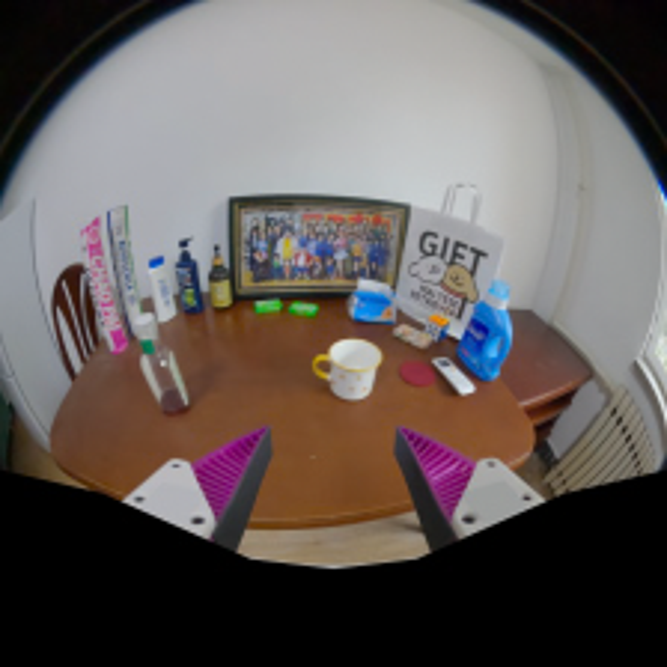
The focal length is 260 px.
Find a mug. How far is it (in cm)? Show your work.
Position in the image: (346, 379)
Edge pixels: (331, 387), (373, 345)
Size in the image = √((373 − 331)² + (387 − 345)²) = 59 px
Physical size ≈ 12.0 cm
Depth = focal length × physical size ÷ size in the image = 260 × 12.0 ÷ 59 = 52.9 cm
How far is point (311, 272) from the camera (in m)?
0.839
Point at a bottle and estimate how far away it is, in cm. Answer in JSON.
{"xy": [483, 343], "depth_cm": 56.4}
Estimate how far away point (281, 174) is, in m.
0.720
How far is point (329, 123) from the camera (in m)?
0.648
